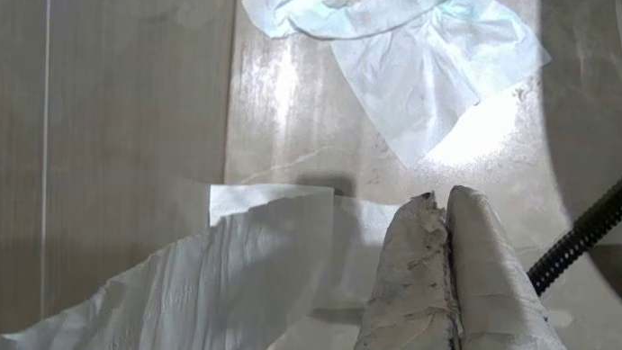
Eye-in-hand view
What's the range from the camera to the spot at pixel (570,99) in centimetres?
roughly 53.7 cm
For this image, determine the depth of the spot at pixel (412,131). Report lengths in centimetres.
roughly 55.9 cm
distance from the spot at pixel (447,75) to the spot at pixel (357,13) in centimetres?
roughly 9.9 cm
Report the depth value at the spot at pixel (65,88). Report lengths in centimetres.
roughly 31.9 cm
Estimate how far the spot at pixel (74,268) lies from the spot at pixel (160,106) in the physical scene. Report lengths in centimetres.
roughly 14.0 cm
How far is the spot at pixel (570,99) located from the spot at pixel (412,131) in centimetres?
roughly 15.1 cm
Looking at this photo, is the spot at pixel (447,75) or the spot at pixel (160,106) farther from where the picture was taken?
the spot at pixel (447,75)
